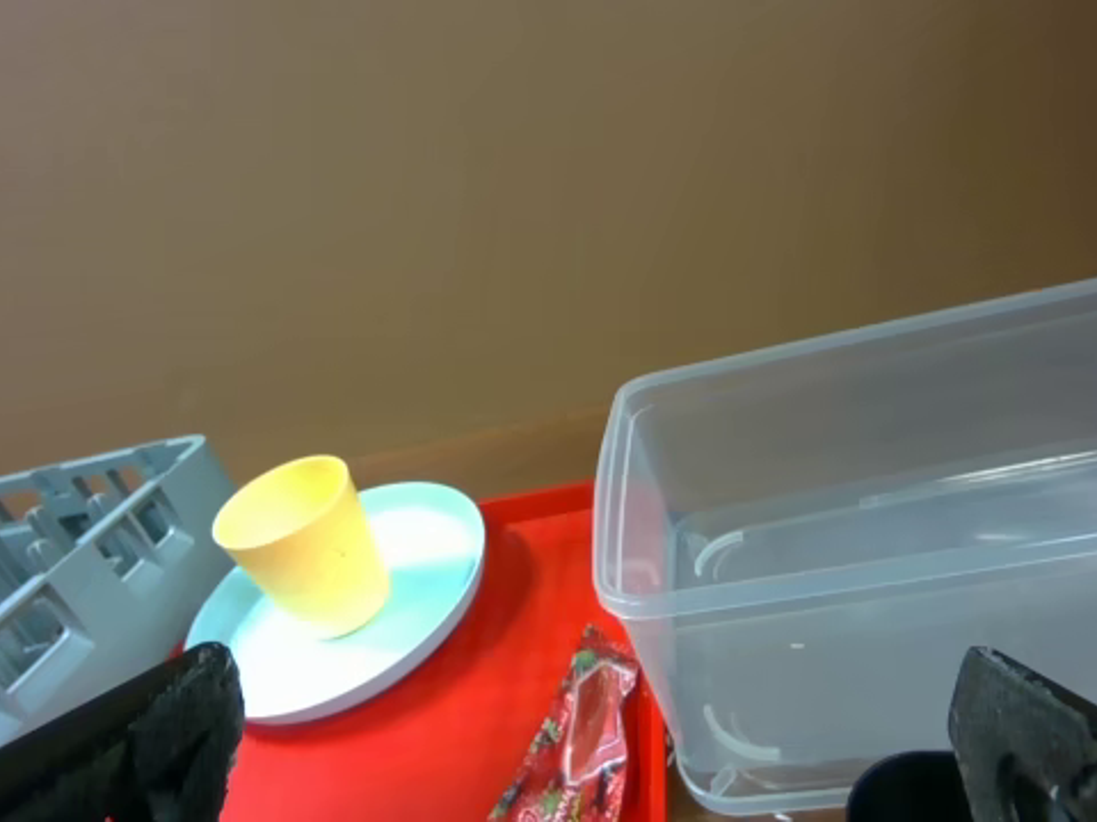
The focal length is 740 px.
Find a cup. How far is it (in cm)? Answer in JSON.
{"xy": [302, 542], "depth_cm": 37.0}
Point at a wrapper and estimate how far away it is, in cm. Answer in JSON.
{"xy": [574, 743], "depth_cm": 30.7}
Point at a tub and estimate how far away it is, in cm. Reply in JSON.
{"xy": [970, 526], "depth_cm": 37.4}
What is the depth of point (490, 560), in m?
0.46
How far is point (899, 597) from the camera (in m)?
0.23
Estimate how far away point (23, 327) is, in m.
0.65
